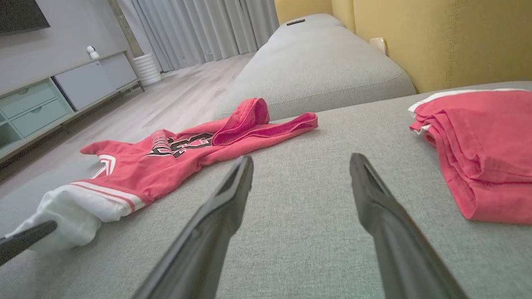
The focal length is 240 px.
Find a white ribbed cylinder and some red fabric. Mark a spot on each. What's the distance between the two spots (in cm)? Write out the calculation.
White ribbed cylinder: pixel (145, 62), depth ≈ 298.4 cm
Red fabric: pixel (155, 163), depth ≈ 32.0 cm
Gap across the image ≈ 203.3 cm
Depth gap = 298.4 − 32.0 = 266.4 cm
Straight-line distance = √(gap across the image² + depth gap²) = √(203.3² + 266.4²) = 335.1 cm
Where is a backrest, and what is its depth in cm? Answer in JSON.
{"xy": [478, 12], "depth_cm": 44.4}
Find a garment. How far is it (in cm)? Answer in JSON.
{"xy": [522, 144], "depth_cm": 19.0}
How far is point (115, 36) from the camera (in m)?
2.96
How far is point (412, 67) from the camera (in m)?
0.64
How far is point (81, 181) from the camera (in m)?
0.26
